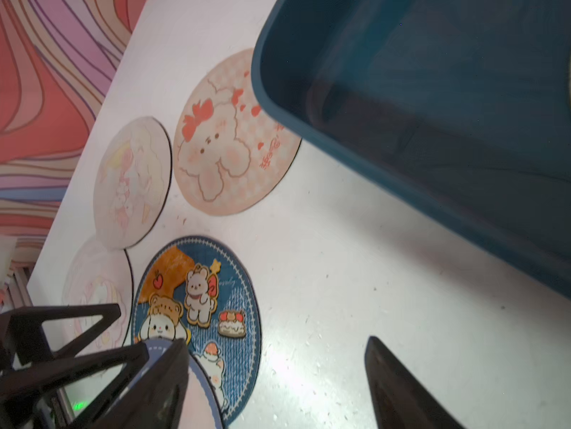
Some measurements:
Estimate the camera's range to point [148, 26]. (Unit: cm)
The camera is 40 cm from point [148, 26].
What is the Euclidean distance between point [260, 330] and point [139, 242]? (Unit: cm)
Straight line: 20 cm.
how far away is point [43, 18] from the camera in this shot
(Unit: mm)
It's about 356 mm away.
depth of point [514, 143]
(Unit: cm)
About 15 cm from the camera.
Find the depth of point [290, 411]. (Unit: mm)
Roughly 192 mm from the viewpoint.
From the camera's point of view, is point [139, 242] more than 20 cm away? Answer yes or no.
Yes.
